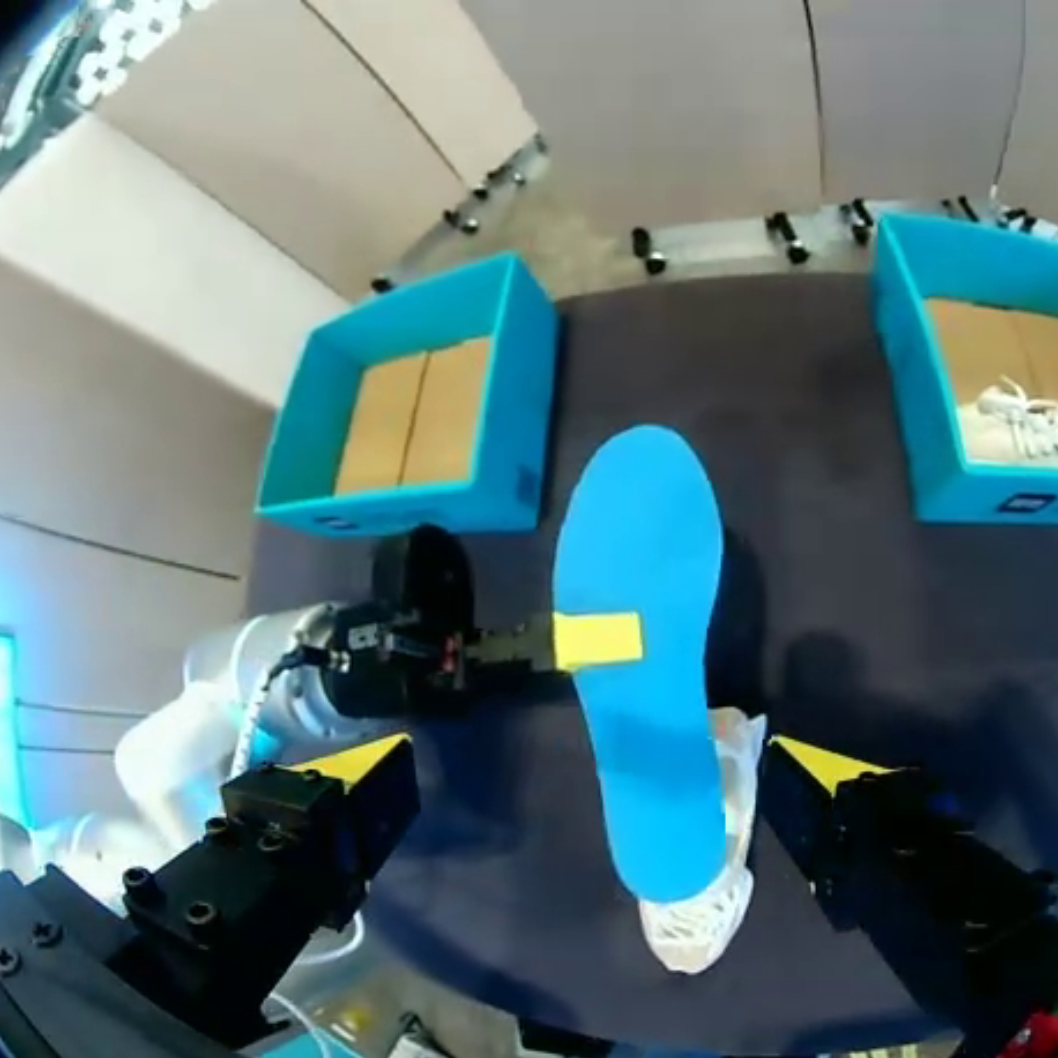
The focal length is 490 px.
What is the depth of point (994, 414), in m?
0.328
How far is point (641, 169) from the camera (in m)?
1.141
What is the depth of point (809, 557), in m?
0.444
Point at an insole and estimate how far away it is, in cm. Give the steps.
Position in the image: (652, 668)
Edge pixels: (560, 664), (706, 663)
Span in the image = √((706 − 560)² + (664 − 663)²) = 146 px
True span ≈ 6.8 cm
Depth = focal length × true span / span in the image = 490 × 6.8 / 146 = 22.8 cm
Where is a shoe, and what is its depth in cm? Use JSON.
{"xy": [712, 915], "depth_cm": 31.8}
